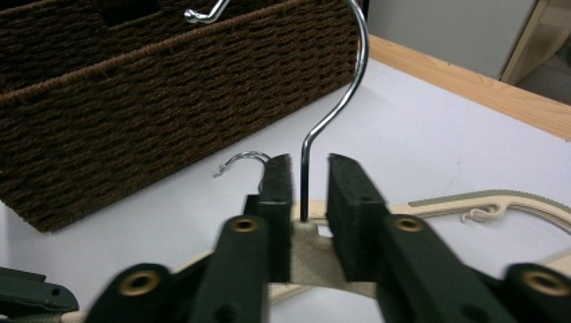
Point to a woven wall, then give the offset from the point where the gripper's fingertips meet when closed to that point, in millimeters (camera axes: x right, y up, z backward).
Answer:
(135, 115), offset (-132, 45, -128)

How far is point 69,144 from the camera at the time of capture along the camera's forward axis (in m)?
0.225

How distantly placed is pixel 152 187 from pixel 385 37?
148.7cm

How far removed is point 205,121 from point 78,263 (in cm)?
15.9

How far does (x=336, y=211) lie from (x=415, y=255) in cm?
3.4

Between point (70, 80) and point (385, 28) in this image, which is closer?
point (70, 80)

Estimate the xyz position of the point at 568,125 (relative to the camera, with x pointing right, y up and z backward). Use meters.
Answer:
(0.307, 0.038, -0.315)

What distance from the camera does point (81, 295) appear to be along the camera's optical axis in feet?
0.716

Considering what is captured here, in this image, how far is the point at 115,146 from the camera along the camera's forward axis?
0.245 meters

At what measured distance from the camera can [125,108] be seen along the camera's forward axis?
0.233m

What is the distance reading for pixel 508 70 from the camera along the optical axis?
119.2 centimetres

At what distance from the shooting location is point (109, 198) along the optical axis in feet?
0.872

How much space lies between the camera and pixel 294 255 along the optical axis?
0.308 ft

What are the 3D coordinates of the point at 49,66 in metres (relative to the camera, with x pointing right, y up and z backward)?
(-0.319, 0.128, -0.392)

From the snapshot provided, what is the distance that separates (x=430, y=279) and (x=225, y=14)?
53.2 centimetres

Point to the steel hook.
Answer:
[350, 86]

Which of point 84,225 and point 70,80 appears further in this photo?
point 84,225

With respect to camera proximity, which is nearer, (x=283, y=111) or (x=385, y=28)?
(x=283, y=111)

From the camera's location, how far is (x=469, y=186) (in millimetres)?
251
